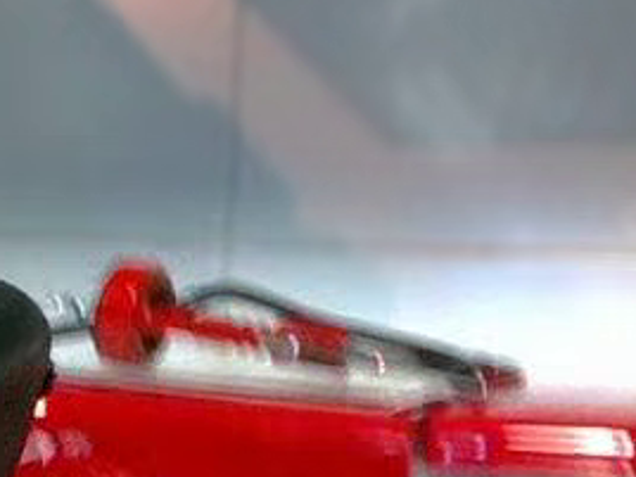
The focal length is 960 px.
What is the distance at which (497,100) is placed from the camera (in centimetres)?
44.8

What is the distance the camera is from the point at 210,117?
1.587 feet

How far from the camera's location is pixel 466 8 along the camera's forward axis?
1.502 feet

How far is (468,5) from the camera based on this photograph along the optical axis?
458 millimetres

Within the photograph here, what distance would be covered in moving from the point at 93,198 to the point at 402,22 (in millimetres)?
181

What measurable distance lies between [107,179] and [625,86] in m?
0.26

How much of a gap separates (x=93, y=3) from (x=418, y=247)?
0.736 feet

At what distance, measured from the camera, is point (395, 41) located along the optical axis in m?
0.47

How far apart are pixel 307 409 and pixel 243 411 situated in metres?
0.02

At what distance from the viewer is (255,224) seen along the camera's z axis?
1.532 feet

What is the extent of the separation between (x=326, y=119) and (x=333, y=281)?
0.08m

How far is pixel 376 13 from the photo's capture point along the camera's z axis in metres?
0.47

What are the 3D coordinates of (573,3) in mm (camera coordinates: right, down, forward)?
(117, -109, 446)

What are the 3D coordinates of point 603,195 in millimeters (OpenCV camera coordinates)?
(126, -19, 429)

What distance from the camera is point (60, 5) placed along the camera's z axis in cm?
51.6

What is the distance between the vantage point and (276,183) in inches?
18.42

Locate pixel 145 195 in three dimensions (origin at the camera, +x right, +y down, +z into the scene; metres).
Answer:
(-0.089, -0.022, 0.486)

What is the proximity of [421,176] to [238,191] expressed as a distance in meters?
0.09
